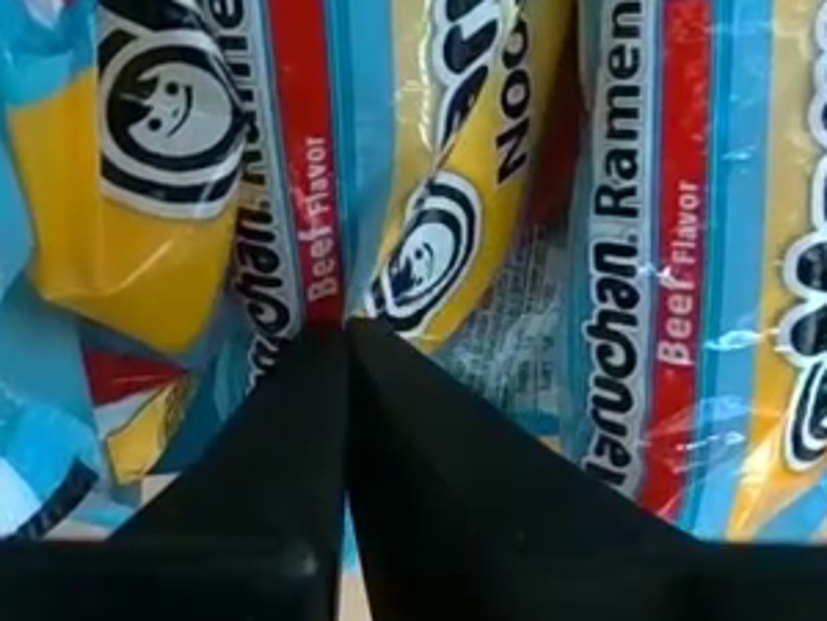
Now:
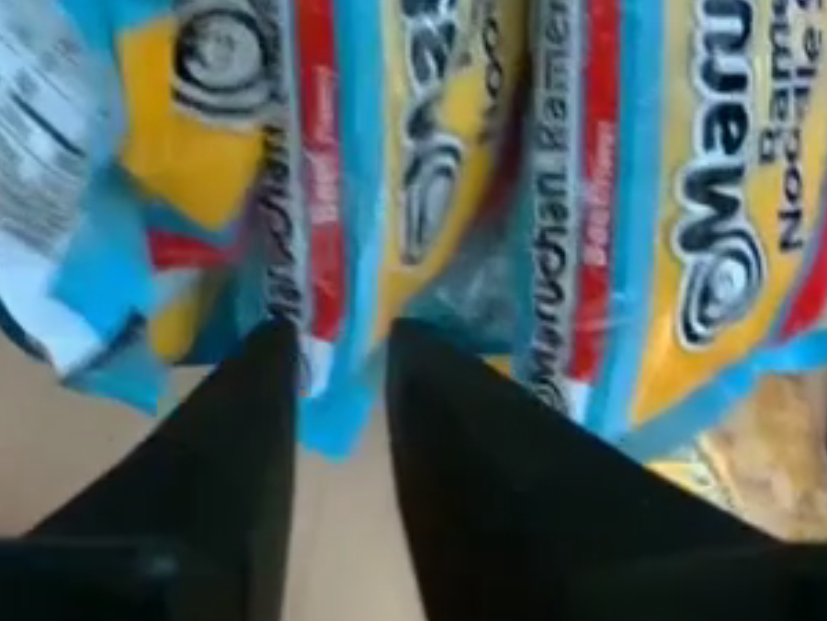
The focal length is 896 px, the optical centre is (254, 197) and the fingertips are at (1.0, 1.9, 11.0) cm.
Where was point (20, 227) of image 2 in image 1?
out of view
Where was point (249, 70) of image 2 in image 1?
[218, 129]
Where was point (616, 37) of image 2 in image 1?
[705, 69]
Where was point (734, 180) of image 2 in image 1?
out of view
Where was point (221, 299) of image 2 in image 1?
[197, 398]
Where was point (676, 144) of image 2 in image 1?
[788, 214]
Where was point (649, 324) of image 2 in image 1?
[749, 440]
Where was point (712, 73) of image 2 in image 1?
out of view
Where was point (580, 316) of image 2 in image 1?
[655, 427]
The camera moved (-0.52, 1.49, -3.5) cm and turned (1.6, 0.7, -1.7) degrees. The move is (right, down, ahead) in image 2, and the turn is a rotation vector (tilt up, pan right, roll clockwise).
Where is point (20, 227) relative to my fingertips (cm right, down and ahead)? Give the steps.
Same point in image 1: out of view, so can't triangulate
Estimated depth ≈ 11.7 cm
Right of the camera = (x - centre x) · depth / focal length = (20 - 254) · 11.7 / 896 = -3.1 cm
Down from the camera = (y - centre y) · depth / focal length = (227 - 197) · 11.7 / 896 = 0.4 cm
From the fingertips = (right, down, depth) - fingertips = (-3.1, 0.4, 11.7) - (1.0, 1.9, 11.0) = (-4.1, -1.5, 0.7) cm
Between the fingers? maybe
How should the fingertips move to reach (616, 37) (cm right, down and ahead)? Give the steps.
Same point in image 1: (705, 69)
Lens distortion: small
Corrected for the turn = (705, 69) rotated by (-1.6, -0.7, 1.7) degrees = (693, 108)
Shift in x = 693 - 616 = 77 px
Pixels from centre = 693 - 254 = 439 px
Depth = (focal length · move right - pixels from centre · move ahead) / shift = (896 · (-0.52) - 439 · (-3.5)) / 77 = (-465.92 - (-1536.5)) / 77 = 1070.58 / 77 = 13.9 cm
Right of the camera = (x - centre x) · depth / focal length = (616 - 254) · 13.9 / 896 = 5.6 cm
Down from the camera = (y - centre y) · depth / focal length = (37 - 197) · 13.9 / 896 = -2.5 cm
From the fingertips = (right, down, depth) - fingertips = (5.6, -2.5, 13.9) - (1.0, 1.9, 11.0) = (4.6, -4.4, 2.9) cm
Between the fingers? no
